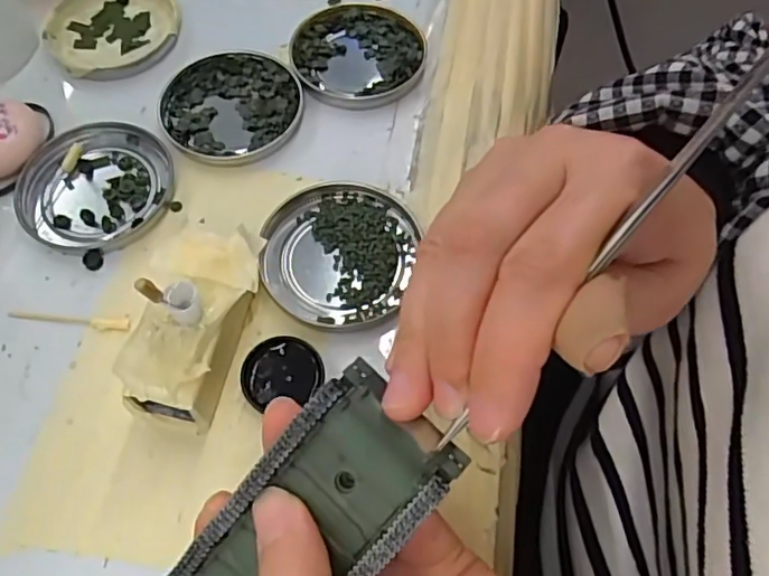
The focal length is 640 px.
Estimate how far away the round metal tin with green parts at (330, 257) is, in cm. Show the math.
Edges: (258, 255), (416, 255)
Real span ≈ 7.7 cm
Span in the image = 416 − 258 = 158 px
Distance = focal length × real span ÷ span in the image = 640 × 7.7 ÷ 158 = 31.2 cm
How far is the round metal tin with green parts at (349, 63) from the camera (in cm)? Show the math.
Edges: (289, 56), (426, 56)
Real span ≈ 8.1 cm
Span in the image = 426 − 289 = 137 px
Distance = focal length × real span ÷ span in the image = 640 × 8.1 ÷ 137 = 37.8 cm
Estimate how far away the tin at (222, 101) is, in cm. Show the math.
Edges: (158, 109), (303, 109)
Real span ≈ 8.2 cm
Span in the image = 303 − 158 = 145 px
Distance = focal length × real span ÷ span in the image = 640 × 8.2 ÷ 145 = 36.2 cm
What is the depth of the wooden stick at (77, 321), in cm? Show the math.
Edges: (9, 317), (130, 323)
Real span ≈ 5.7 cm
Span in the image = √((130 − 9)² + (323 − 317)²) = 121 px
Distance = focal length × real span ÷ span in the image = 640 × 5.7 ÷ 121 = 30.1 cm
